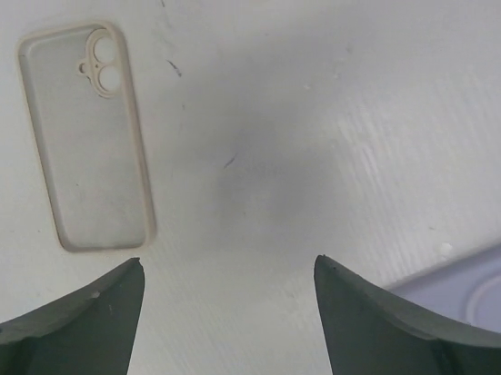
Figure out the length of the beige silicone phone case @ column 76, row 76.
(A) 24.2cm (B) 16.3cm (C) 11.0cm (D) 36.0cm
B

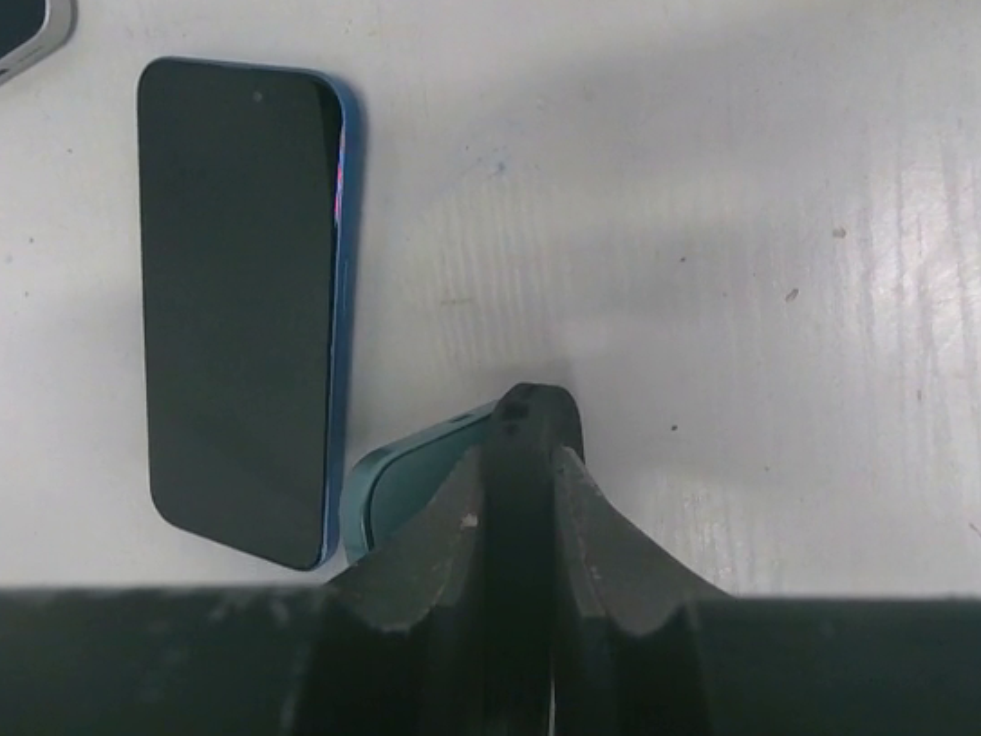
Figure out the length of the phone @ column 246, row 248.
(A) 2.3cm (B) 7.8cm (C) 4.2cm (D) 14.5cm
D

